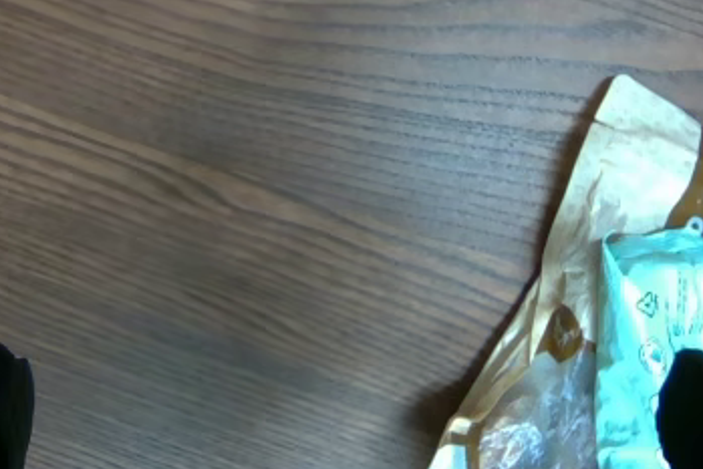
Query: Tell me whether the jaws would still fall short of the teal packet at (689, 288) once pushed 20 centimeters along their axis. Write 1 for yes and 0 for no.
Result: 0
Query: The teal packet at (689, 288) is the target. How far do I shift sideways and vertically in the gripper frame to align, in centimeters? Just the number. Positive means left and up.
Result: [-13.1, -7.8]
